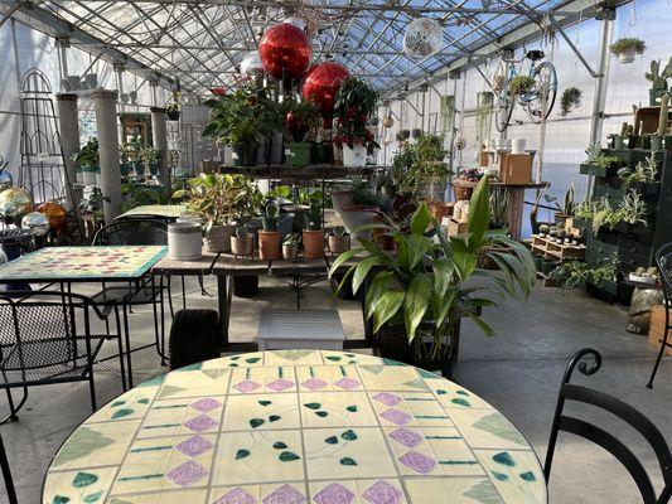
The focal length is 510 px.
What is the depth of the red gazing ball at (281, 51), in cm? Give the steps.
Endpoints: (282, 22), (282, 79)
True size ~ 30.6 cm
Apparent size = 79 - 22 = 57 px
Distance from the camera = focal length * true size / apparent size = 510 * 30.6 / 57 = 273.8 cm
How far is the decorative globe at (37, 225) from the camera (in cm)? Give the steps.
Endpoints: (21, 224), (50, 224)
True size ~ 25.9 cm
Apparent size = 50 - 21 = 29 px
Distance from the camera = focal length * true size / apparent size = 510 * 25.9 / 29 = 455.5 cm
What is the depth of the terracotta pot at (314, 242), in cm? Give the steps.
Endpoints: (313, 229), (313, 259)
True size ~ 15.3 cm
Apparent size = 259 - 229 = 30 px
Distance from the camera = focal length * true size / apparent size = 510 * 15.3 / 30 = 260.1 cm
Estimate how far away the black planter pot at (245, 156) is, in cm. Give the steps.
Endpoints: (232, 152), (258, 152)
True size ~ 13.8 cm
Apparent size = 258 - 232 = 26 px
Distance from the camera = focal length * true size / apparent size = 510 * 13.8 / 26 = 270.7 cm
